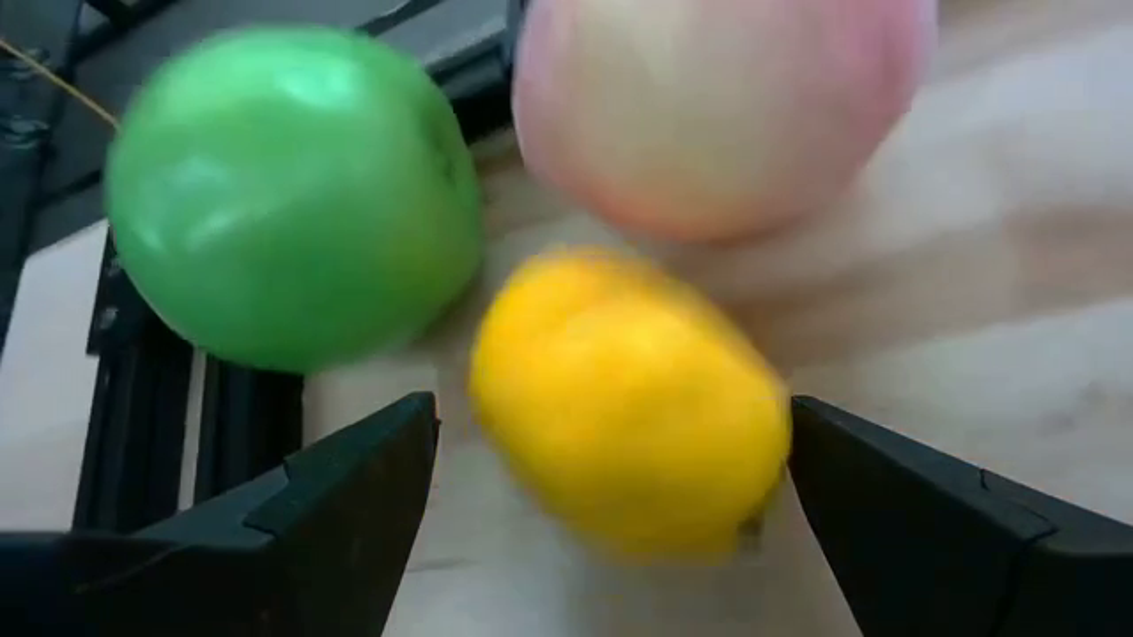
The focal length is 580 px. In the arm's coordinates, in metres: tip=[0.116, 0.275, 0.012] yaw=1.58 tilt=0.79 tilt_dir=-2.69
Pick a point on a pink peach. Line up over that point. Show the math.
Pink peach: at (726, 107)
Going straight down, the gripper lands at: (623, 422)
Offset right in the picture ≈ 0.028 m
Offset up in the picture ≈ 0.044 m
Picture right, in the arm's axes = (cos(yaw), sin(yaw)) = (cos(1.58), sin(1.58)) = (-0.009, 1.000)
Picture up, in the arm's axes = (-sin(yaw), cos(yaw)) = (-1.000, -0.009)
Move = offset right · picture right + offset up · picture up = 0.028 · (-0.009, 1.000) + 0.044 · (-1.000, -0.009) = (-0.044, 0.028) m
Target = tip + move = (0.116, 0.275) + (-0.044, 0.028) = (0.072, 0.303) m
Length of the move = √((-0.044)² + 0.028²) = 0.052 m
Lined up already (within 0.02 m)? 0.052 ≥ 0.02, so no
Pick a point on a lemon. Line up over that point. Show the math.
Lemon: at (631, 407)
Going straight down, the gripper lands at: (623, 422)
Offset right in the picture ≈ 0.009 m
Offset up in the picture ≈ -0.003 m
Picture right, in the arm's axes = (cos(yaw), sin(yaw)) = (cos(1.58), sin(1.58)) = (-0.009, 1.000)
Picture up, in the arm's axes = (-sin(yaw), cos(yaw)) = (-1.000, -0.009)
Move = offset right · picture right + offset up · picture up = 0.009 · (-0.009, 1.000) + (-0.003) · (-1.000, -0.009) = (0.003, 0.009) m
Target = tip + move = (0.116, 0.275) + (0.003, 0.009) = (0.119, 0.284) m
Length of the move = √(0.003² + 0.009²) = 0.009 m
Lined up already (within 0.02 m)? 0.009 < 0.02, so yes
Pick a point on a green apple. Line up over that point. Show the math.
Green apple: at (291, 195)
Going straight down, the gripper lands at: (623, 422)
Offset right in the picture ≈ -0.054 m
Offset up in the picture ≈ 0.041 m
Picture right, in the arm's axes = (cos(yaw), sin(yaw)) = (cos(1.58), sin(1.58)) = (-0.009, 1.000)
Picture up, in the arm's axes = (-sin(yaw), cos(yaw)) = (-1.000, -0.009)
Move = offset right · picture right + offset up · picture up = -0.054 · (-0.009, 1.000) + 0.041 · (-1.000, -0.009) = (-0.041, -0.054) m
Target = tip + move = (0.116, 0.275) + (-0.041, -0.054) = (0.075, 0.221) m
Length of the move = √((-0.041)² + (-0.054)²) = 0.068 m
Lined up already (within 0.02 m)? 0.068 ≥ 0.02, so no
